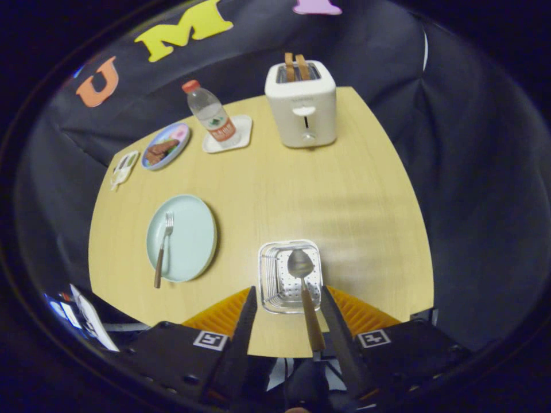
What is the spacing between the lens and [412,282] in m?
0.225

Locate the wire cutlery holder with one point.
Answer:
[287, 279]

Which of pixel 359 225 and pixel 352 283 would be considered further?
pixel 359 225

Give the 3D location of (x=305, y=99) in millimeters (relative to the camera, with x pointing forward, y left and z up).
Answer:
(247, -44, 198)

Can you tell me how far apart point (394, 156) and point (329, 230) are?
0.239 meters

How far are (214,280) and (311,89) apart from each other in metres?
0.422

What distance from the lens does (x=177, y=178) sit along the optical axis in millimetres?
443

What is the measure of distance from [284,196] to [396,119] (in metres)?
0.729

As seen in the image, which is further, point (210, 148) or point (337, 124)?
point (210, 148)

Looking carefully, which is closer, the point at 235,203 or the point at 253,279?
the point at 253,279

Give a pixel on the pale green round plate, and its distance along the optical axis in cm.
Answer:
(193, 229), 36.2 cm

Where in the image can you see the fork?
(163, 248)

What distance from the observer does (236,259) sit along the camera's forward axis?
0.323 meters

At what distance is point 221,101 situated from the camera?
1.993ft

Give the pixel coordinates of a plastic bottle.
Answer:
(210, 115)

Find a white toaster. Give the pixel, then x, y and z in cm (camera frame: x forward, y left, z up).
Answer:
[301,106], at (26.1, -3.8, 19.0)

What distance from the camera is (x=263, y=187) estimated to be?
0.370m

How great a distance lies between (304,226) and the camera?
318mm

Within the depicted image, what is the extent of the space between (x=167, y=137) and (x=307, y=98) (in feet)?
1.695

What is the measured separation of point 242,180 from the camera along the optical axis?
0.390m

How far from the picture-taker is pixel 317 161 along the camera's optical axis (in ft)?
1.199

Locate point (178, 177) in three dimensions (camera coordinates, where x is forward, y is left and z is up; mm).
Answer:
(443, 261, 89)
